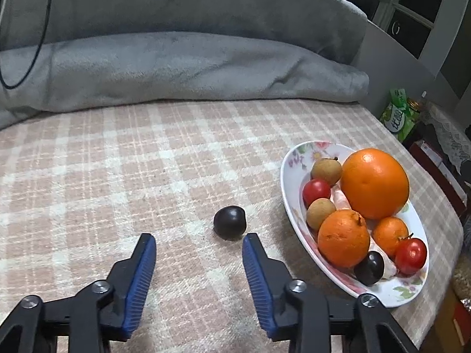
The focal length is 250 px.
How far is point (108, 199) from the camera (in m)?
0.18
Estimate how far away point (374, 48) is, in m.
0.42
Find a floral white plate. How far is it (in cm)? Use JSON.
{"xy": [293, 166], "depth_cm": 20.3}
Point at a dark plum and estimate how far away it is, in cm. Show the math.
Location: (230, 222)
Edges: (229, 205), (229, 240)
Size in the image = 240 - 205 = 35 px
Real size ≈ 2.5 cm
Depth = focal length × real size / size in the image = 250 × 2.5 / 35 = 17.9 cm
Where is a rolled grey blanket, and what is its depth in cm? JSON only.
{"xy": [124, 74], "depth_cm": 23.4}
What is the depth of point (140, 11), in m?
0.23
